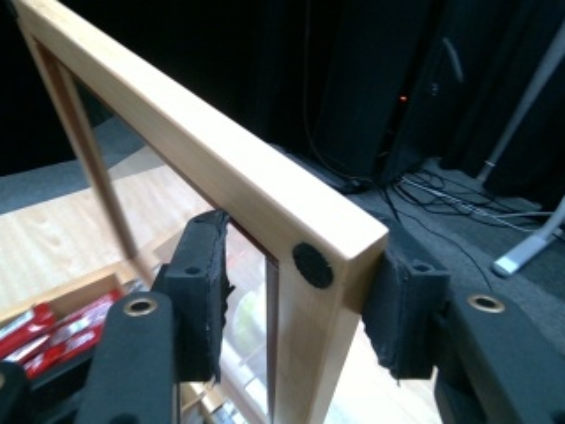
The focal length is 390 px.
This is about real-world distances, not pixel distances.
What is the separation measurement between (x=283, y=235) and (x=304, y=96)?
1512 mm

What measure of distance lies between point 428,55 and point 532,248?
91.3cm

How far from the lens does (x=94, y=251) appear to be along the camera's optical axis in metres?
0.439

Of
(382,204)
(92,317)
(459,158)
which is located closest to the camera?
(92,317)

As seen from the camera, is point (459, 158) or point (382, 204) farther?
point (459, 158)

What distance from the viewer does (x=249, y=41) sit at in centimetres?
142.9

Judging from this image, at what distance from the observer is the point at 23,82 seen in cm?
129.5

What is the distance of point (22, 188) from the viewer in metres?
1.458

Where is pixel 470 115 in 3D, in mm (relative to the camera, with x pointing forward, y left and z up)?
(1904, -900, 463)

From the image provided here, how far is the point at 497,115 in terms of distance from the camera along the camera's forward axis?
1.824 meters

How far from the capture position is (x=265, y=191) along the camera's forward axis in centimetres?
8.1

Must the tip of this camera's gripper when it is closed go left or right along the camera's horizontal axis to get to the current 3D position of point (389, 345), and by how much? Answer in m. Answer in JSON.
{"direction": "right", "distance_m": 0.020}

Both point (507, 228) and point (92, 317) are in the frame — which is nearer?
point (92, 317)

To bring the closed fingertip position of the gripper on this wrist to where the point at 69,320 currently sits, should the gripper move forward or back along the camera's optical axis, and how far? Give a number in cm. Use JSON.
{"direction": "forward", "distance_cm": 19.6}

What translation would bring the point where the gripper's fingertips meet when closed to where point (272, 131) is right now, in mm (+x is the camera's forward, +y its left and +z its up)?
(1556, 45, 355)

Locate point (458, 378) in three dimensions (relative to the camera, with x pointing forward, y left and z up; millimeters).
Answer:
(69, -30, -29)

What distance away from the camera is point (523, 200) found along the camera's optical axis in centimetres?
195.9

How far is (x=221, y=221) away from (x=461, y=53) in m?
1.699

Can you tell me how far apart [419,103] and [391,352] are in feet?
5.108

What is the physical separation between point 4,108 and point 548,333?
6.685ft

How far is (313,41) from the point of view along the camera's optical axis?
1.398 meters

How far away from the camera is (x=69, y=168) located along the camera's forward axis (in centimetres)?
160.6

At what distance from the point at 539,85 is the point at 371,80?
800 mm

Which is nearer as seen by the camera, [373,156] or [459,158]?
[373,156]

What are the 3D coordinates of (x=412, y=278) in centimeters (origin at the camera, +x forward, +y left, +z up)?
(7.1, -2.3, -1.2)

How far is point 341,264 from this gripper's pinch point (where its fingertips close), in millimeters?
42

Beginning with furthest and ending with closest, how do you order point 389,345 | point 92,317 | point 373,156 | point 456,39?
point 373,156, point 456,39, point 92,317, point 389,345
